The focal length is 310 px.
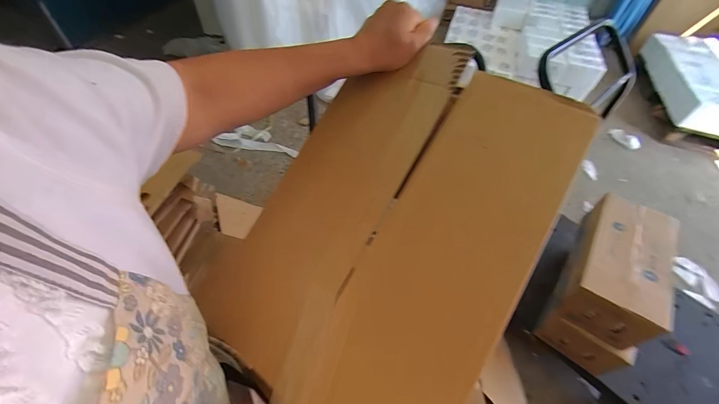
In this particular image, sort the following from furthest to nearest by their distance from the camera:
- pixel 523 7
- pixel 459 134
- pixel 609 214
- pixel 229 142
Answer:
pixel 523 7
pixel 229 142
pixel 609 214
pixel 459 134

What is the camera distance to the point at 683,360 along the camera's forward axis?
41.08 inches

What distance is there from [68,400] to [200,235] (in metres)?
0.981

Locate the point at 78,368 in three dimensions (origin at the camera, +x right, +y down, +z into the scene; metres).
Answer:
(-0.158, 0.094, 0.174)

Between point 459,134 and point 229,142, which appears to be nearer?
point 459,134

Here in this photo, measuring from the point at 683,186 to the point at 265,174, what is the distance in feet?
7.783

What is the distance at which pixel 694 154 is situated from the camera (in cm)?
192.1

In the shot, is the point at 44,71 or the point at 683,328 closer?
the point at 44,71

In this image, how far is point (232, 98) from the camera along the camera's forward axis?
0.327 m

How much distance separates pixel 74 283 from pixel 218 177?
1.735 meters

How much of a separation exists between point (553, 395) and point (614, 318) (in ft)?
1.554

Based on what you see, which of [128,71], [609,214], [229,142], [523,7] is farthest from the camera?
[523,7]

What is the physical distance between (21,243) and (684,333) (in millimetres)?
1686

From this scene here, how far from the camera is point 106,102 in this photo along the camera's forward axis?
0.745 ft

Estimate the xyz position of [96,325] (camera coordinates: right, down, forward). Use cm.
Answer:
(-15.8, 7.4, 18.6)

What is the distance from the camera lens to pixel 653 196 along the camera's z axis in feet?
5.798

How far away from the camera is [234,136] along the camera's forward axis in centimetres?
184.4

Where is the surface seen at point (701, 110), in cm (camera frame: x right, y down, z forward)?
(205.7, -55.2, 185.8)

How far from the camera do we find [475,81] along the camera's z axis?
37.2 centimetres

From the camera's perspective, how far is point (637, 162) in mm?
1887

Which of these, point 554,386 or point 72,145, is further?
point 554,386

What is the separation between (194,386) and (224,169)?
1.688m

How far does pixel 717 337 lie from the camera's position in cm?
107.9
